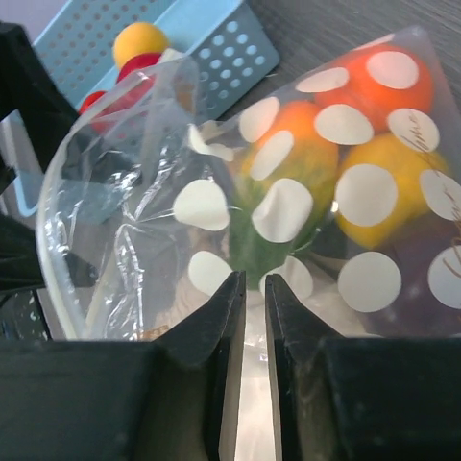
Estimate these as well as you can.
Question: Let me know if the light blue basket at (221,33) or the yellow fruit at (142,37) is nearer to the fingertips.
Answer: the light blue basket

